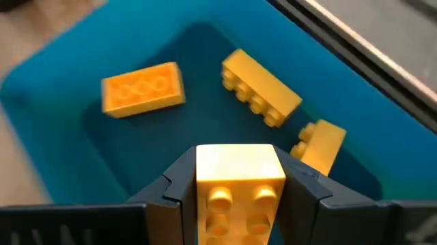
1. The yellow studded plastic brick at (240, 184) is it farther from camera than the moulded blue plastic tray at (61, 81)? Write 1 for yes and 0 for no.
0
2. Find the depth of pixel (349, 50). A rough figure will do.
20 centimetres
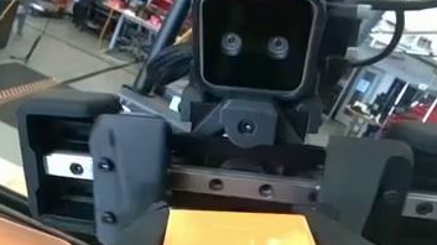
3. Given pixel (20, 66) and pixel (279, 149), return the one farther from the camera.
Pixel (20, 66)
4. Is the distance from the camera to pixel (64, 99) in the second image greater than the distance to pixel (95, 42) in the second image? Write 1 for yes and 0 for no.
0
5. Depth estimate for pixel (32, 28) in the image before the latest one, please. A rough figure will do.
26 centimetres
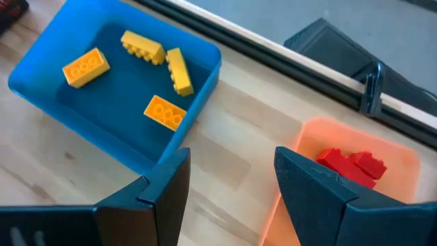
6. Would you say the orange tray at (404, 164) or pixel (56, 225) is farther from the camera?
The orange tray at (404, 164)
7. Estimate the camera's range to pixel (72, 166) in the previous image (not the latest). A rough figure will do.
17 centimetres
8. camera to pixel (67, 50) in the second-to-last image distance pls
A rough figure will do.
504 centimetres
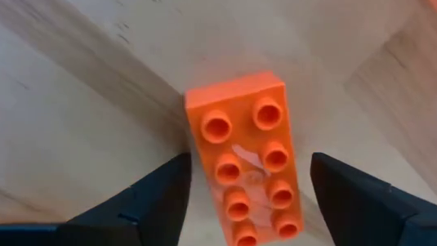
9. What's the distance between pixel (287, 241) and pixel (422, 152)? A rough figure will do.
8 centimetres
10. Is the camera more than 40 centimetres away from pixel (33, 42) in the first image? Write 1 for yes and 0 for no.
0
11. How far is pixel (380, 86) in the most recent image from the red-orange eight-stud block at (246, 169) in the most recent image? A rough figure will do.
7 centimetres
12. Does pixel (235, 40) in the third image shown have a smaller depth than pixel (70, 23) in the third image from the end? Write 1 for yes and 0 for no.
1
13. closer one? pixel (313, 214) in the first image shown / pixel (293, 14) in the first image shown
Pixel (313, 214) in the first image shown
